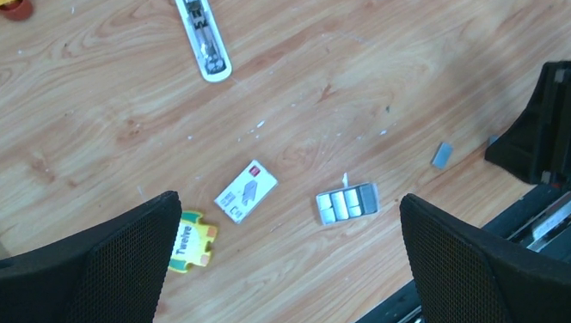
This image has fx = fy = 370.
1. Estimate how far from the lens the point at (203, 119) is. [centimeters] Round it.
Approx. 37 centimeters.
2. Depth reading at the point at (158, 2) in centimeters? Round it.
Approx. 38 centimeters.
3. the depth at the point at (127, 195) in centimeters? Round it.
Approx. 35 centimeters.
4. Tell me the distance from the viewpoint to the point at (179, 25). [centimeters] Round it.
Approx. 38 centimeters.
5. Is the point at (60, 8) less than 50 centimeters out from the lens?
Yes.
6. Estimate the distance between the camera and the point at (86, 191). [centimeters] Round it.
Approx. 35 centimeters.
